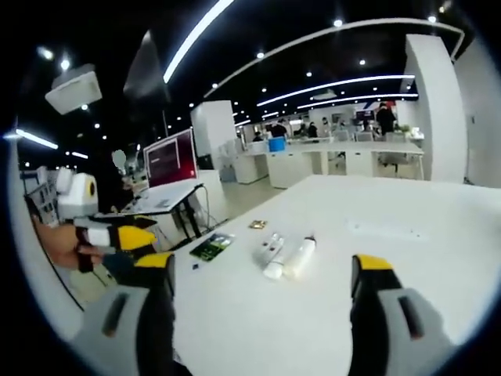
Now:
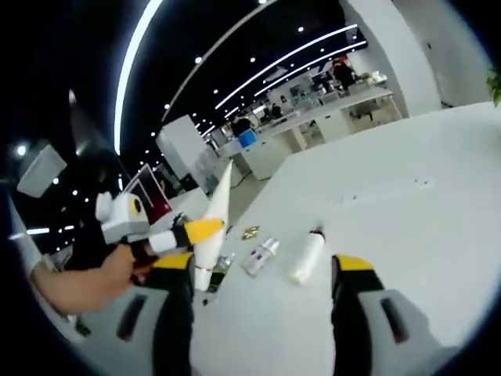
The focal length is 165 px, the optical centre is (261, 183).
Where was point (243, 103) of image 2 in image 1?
[283, 111]
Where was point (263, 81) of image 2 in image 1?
[310, 98]
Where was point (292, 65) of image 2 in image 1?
[342, 93]
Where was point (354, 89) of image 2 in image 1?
[390, 137]
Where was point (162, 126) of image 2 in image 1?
[202, 101]
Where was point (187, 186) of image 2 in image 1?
[203, 165]
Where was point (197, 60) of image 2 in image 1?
[259, 55]
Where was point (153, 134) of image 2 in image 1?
[191, 105]
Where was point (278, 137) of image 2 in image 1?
[305, 155]
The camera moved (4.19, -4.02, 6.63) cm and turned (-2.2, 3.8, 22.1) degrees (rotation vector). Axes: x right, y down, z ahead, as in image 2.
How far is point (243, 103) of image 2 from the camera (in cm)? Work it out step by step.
In image 1: (283, 111)
Lens distortion: too large to triangulate
Estimated depth ≈ 506.1 cm
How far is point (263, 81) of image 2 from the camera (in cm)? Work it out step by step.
In image 1: (310, 98)
Lens distortion: too large to triangulate
Estimated depth ≈ 474.4 cm
